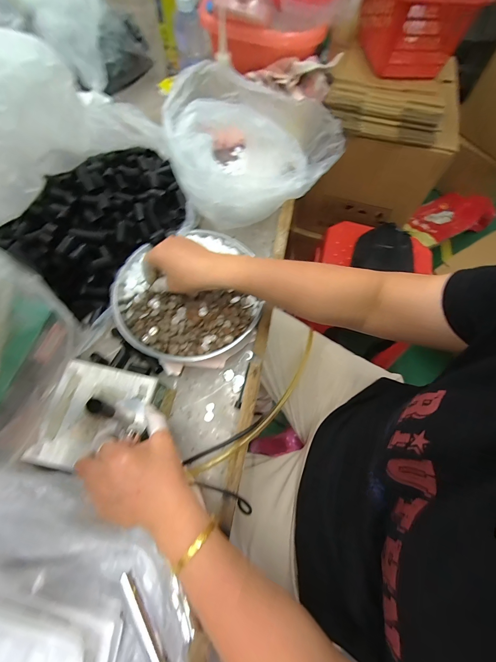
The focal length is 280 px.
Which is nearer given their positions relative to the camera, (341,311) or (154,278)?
(341,311)

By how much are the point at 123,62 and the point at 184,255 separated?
2.107 ft

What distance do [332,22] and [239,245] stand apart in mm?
530

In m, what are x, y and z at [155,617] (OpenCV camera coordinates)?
(-0.095, 0.292, 0.289)

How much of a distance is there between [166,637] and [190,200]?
55.9 centimetres

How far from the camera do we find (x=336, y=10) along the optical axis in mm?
559

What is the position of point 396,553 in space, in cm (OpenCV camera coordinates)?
(11.3, 16.9, 21.6)

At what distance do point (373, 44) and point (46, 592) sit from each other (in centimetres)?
110.1

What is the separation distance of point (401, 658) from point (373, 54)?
3.299 feet

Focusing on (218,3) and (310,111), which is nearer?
(310,111)

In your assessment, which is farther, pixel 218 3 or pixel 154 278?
pixel 218 3

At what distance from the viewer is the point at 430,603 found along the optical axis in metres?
0.186

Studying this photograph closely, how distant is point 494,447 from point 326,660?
0.737ft

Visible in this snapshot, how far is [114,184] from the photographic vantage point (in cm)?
46.3

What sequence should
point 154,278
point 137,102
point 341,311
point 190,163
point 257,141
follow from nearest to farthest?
point 341,311
point 154,278
point 190,163
point 257,141
point 137,102

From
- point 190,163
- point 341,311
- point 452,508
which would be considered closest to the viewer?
point 452,508

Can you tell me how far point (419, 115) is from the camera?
606 mm

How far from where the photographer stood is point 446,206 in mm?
1329

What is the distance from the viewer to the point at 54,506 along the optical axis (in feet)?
1.026

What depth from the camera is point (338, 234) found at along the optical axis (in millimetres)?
757

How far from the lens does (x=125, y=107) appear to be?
495 millimetres

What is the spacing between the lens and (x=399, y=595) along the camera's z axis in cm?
20.2

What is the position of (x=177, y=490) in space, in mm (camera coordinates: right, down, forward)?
(-69, 155, 277)
